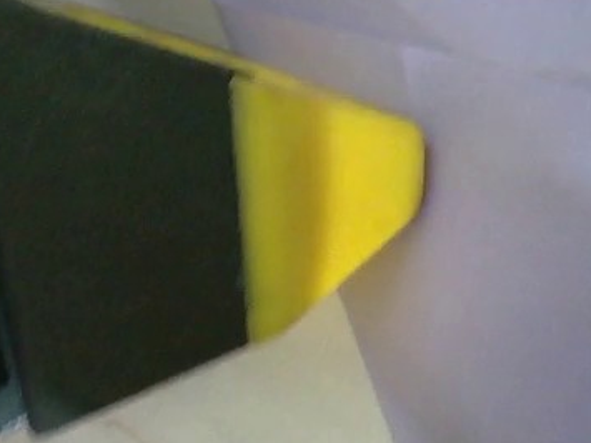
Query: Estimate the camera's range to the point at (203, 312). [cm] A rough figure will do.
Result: 8
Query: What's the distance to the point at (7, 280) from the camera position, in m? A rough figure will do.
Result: 0.08
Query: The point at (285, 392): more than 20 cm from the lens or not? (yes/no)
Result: No.
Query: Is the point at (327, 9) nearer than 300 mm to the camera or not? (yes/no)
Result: Yes.
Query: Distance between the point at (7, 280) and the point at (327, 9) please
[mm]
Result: 72
